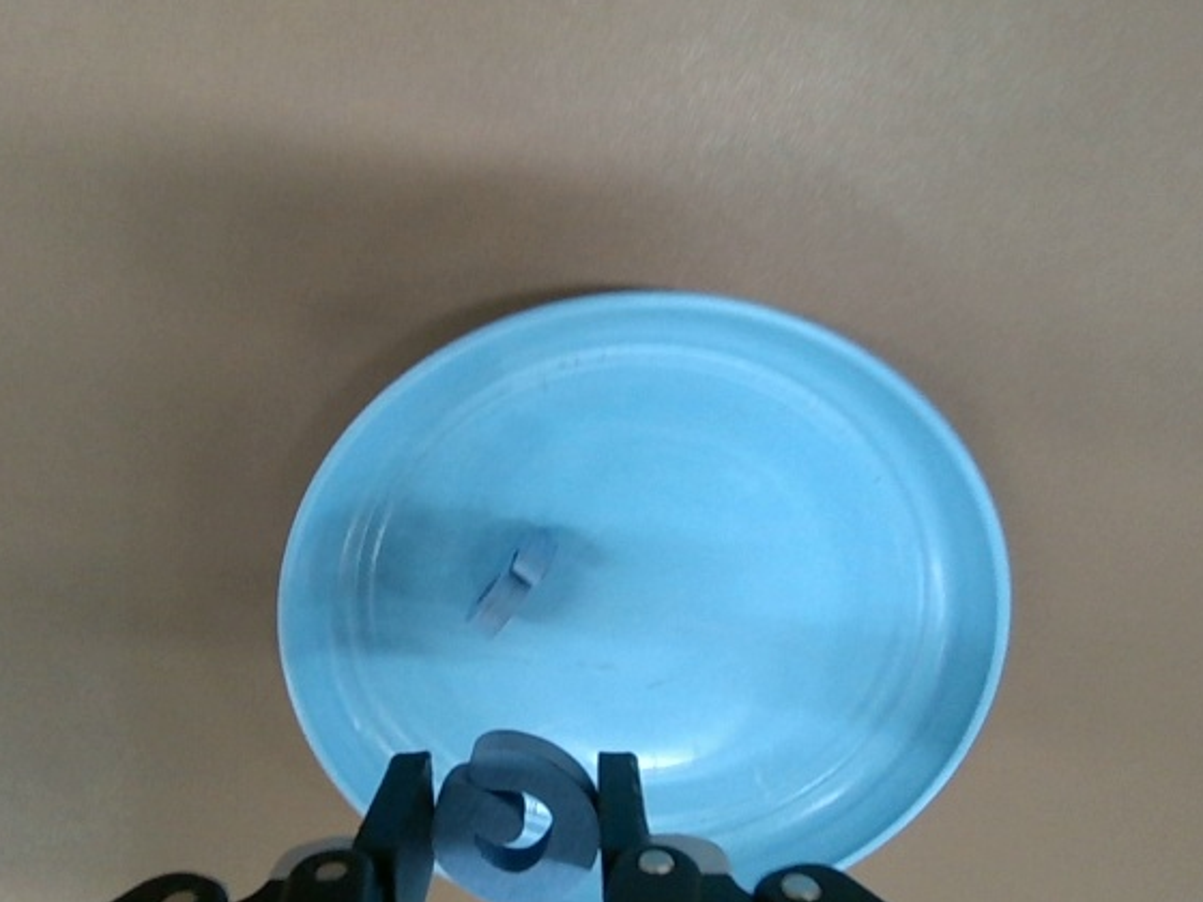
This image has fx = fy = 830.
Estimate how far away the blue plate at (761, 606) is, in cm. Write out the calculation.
Real size ~ 18.9 cm
Opposite edges: (301, 506), (1003, 643)
Size in the image = sqrt((1003 - 301)**2 + (643 - 506)**2) = 715 px
Distance from the camera = focal length * real size / size in the image = 830 * 18.9 / 715 = 21.9 cm
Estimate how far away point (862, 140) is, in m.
0.200
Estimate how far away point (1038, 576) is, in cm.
24.2
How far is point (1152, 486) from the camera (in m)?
0.232
